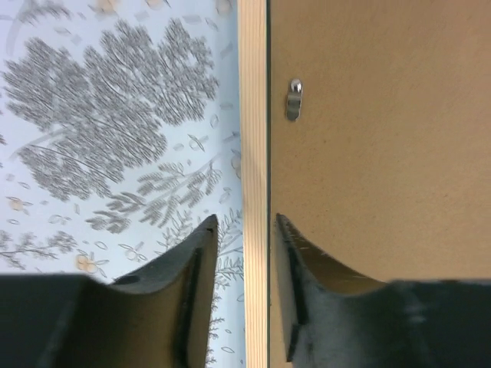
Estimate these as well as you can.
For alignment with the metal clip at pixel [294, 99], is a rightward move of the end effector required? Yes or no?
Yes

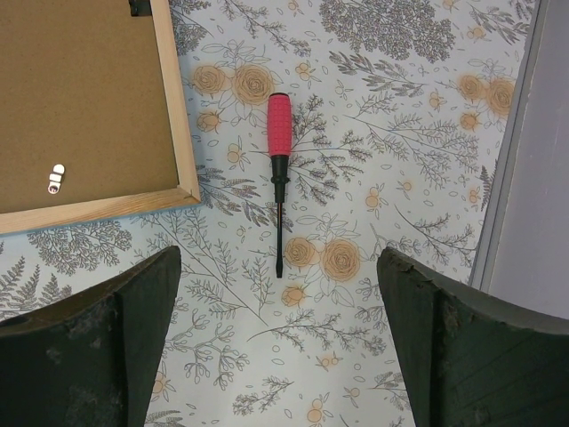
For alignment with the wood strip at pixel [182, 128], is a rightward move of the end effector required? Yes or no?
No

